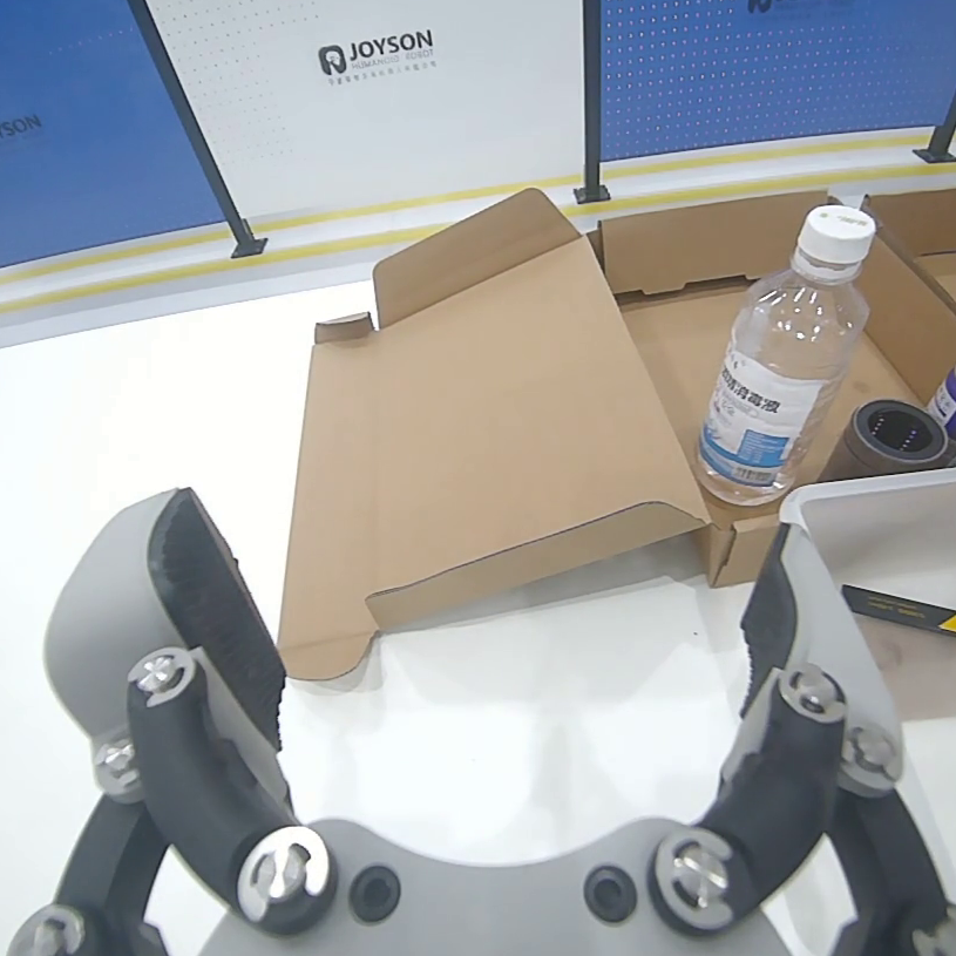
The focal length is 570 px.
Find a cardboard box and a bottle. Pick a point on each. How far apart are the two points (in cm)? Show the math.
Cardboard box: at (516, 419), depth ≈ 39.1 cm
Bottle: at (798, 329), depth ≈ 27.4 cm
Offset in the image plane ≈ 13.7 cm
Depth offset = 39.1 − 27.4 = 11.7 cm
Straight-line distance = √(offset in the image plane² + depth offset²) = √(13.7² + 11.7²) = 18.0 cm
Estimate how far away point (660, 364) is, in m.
0.46
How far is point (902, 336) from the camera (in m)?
0.42
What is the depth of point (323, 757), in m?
0.31
